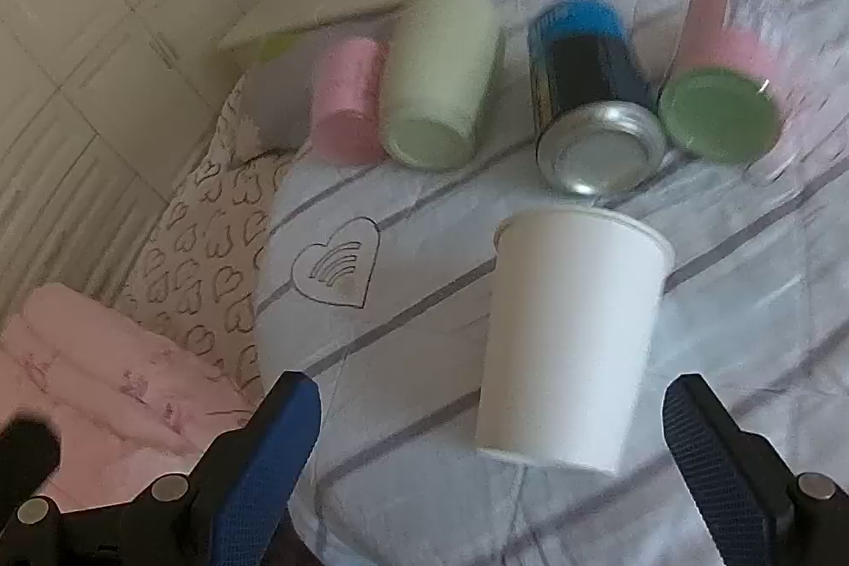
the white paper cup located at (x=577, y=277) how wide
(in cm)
roughly 5.8cm
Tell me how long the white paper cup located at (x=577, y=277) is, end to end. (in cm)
Looks like 8.7cm.
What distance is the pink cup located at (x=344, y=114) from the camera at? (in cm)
Approximately 32.3cm.
